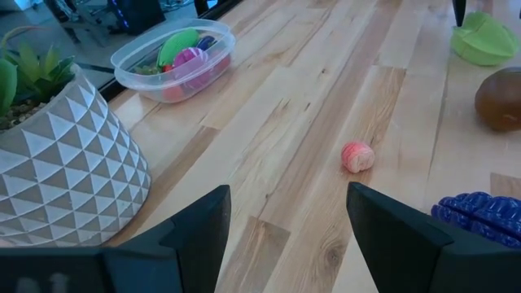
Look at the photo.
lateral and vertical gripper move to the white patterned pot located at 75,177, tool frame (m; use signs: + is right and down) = -0.150, 0.031
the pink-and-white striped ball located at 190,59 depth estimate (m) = 0.340
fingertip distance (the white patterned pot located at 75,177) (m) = 0.172
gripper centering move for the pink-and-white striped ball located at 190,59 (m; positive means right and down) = -0.105, -0.048
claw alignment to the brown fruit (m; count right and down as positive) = 0.193, -0.023
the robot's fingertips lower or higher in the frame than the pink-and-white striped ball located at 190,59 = lower
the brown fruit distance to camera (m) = 0.225
